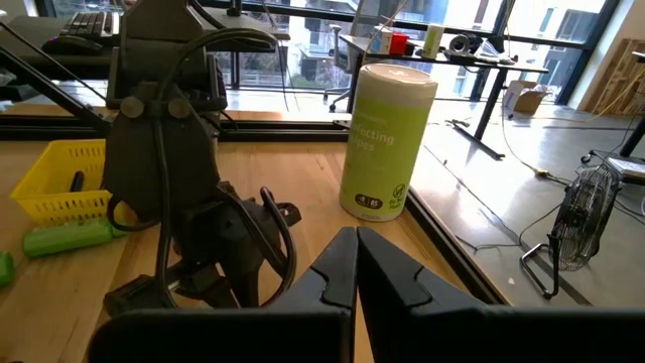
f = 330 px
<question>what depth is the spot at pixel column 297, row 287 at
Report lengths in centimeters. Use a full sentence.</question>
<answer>Seen from the camera, the spot at pixel column 297, row 287 lies at a depth of 6.4 centimetres.</answer>
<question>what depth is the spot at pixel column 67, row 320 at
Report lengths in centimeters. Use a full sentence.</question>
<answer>Seen from the camera, the spot at pixel column 67, row 320 lies at a depth of 30.6 centimetres.</answer>
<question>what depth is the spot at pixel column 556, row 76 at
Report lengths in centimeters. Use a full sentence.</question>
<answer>Seen from the camera, the spot at pixel column 556, row 76 lies at a depth of 440.7 centimetres.</answer>
